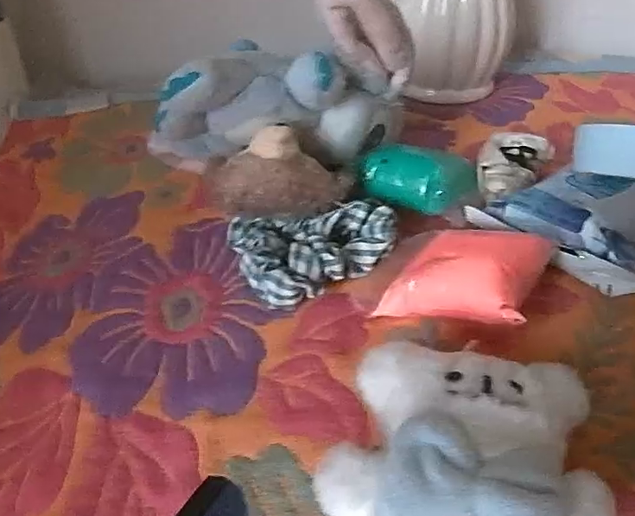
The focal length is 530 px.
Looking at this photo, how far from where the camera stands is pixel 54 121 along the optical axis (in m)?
0.364

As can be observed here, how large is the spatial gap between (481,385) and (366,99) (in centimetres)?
14.6

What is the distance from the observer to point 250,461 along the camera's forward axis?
6.71 inches

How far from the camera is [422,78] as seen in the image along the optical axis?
34.2 centimetres

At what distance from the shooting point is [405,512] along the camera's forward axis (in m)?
0.117

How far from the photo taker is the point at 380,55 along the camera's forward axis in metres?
0.222

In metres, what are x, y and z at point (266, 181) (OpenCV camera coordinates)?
(-0.022, -0.032, 0.221)

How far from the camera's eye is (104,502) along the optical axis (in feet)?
0.536

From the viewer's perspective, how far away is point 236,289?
0.233 meters

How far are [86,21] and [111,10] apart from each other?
0.081ft

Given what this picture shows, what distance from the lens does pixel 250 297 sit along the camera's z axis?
22.8 centimetres

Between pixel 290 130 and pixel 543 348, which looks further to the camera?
pixel 290 130

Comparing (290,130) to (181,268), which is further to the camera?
(181,268)

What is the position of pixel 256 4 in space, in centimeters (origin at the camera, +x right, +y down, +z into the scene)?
(-6.3, -21.4, 41.7)

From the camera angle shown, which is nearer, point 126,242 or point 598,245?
point 598,245

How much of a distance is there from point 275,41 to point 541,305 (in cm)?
33.9

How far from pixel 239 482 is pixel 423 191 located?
0.481 ft
